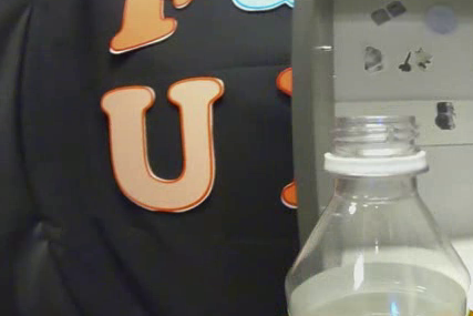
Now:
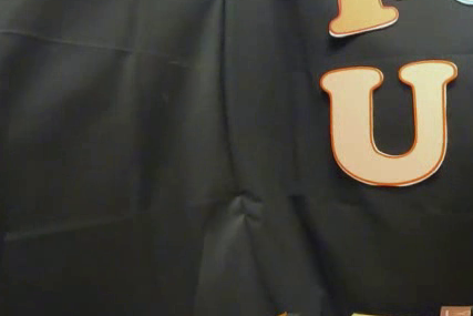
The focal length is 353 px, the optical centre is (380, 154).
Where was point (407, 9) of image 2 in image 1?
[186, 20]
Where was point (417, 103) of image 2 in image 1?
[184, 124]
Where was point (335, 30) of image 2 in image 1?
[114, 46]
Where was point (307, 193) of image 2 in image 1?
[100, 218]
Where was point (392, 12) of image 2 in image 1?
[171, 24]
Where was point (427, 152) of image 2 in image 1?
[197, 176]
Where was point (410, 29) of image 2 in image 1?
[187, 42]
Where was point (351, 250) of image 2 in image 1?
[145, 276]
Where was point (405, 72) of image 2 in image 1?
[174, 91]
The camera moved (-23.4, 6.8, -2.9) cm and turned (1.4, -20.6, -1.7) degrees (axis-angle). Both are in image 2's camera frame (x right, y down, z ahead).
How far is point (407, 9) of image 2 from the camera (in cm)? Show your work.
In image 1: (186, 20)
Lens distortion: too large to triangulate
Estimated depth ≈ 81.1 cm
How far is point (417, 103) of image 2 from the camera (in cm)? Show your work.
In image 1: (184, 124)
Lens distortion: too large to triangulate
Estimated depth ≈ 79.1 cm
